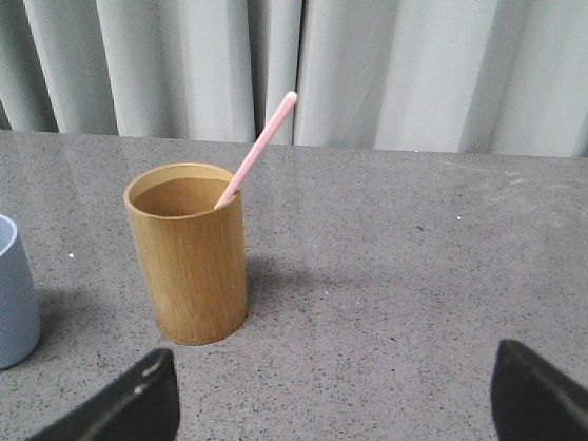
Operator: width check, the bamboo holder vs 4 cm: is it wider
(Y/N)
Robot: Y
Operator: Next: overall length of the bamboo holder.
Robot: 15 cm
Operator: the depth at the bamboo holder?
Robot: 36 cm
